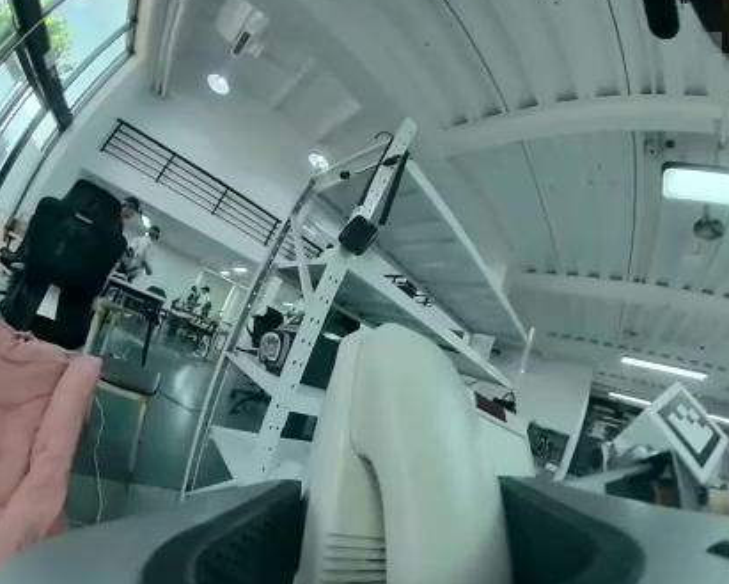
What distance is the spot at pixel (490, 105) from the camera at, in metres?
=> 1.43m from the camera.
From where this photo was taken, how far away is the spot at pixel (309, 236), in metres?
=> 7.12m.
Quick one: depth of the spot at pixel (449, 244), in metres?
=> 1.22m.
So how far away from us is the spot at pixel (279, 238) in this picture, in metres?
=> Looks like 1.19m.
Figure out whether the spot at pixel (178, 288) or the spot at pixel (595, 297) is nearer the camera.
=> The spot at pixel (595, 297) is nearer the lens.
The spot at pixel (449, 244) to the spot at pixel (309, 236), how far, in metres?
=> Looks like 6.30m.
